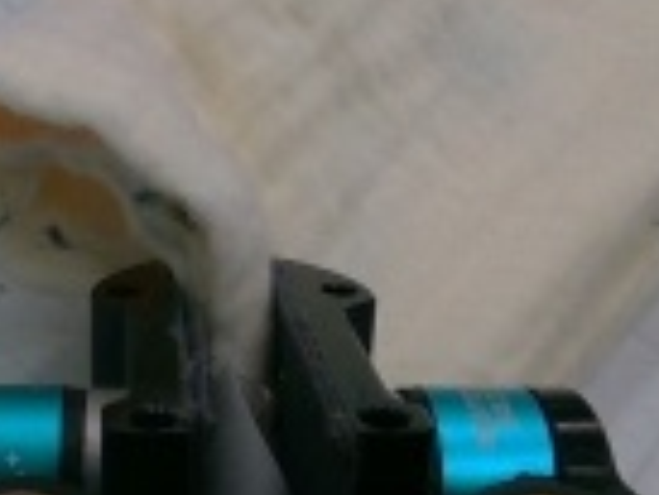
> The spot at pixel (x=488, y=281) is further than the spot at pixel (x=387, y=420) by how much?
5 cm.
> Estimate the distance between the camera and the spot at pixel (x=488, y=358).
12 cm.
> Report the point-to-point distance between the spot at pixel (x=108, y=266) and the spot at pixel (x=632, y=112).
8 cm.
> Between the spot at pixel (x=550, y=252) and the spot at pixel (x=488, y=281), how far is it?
1 cm.
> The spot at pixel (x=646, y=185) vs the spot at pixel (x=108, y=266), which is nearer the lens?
The spot at pixel (x=108, y=266).
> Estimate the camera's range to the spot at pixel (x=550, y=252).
14 cm.
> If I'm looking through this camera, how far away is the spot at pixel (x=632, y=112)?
16 cm.
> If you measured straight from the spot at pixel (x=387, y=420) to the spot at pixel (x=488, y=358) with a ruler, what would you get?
4 cm.
